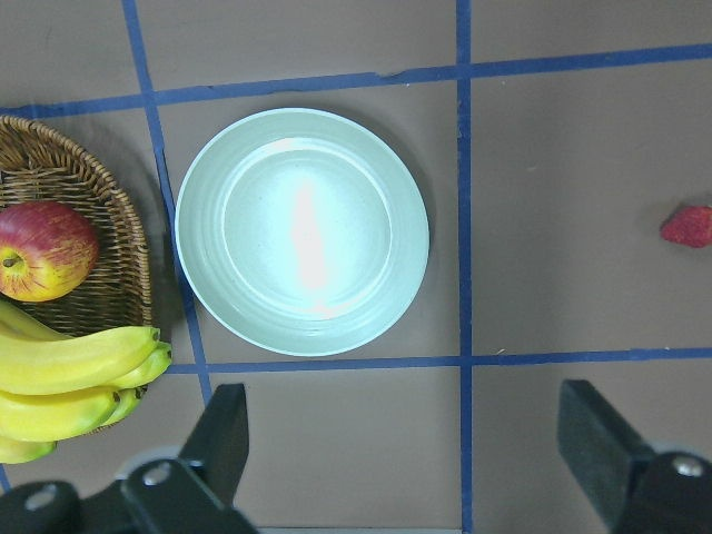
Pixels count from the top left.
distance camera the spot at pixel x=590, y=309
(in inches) 16.8 inches
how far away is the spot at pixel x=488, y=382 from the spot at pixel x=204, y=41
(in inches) 14.1 inches
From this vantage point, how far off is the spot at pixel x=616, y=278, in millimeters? 416 millimeters
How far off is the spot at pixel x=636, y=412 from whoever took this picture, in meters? 0.456 meters
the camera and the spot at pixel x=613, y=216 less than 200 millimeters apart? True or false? false
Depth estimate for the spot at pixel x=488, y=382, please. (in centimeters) 45.7 centimeters
